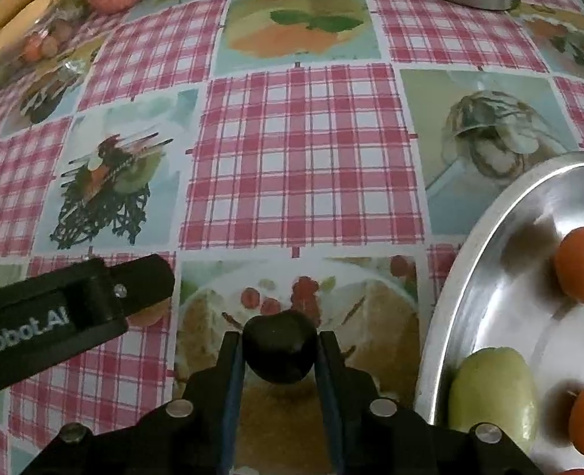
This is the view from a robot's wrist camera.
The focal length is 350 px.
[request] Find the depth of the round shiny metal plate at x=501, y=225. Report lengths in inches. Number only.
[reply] 4.8
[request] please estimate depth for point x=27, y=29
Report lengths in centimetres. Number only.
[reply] 25.0
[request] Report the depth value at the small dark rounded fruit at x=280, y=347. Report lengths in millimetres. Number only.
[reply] 108
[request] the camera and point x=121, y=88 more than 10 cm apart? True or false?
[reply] True
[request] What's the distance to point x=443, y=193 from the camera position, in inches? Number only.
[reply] 6.4
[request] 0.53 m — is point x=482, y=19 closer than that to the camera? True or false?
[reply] True
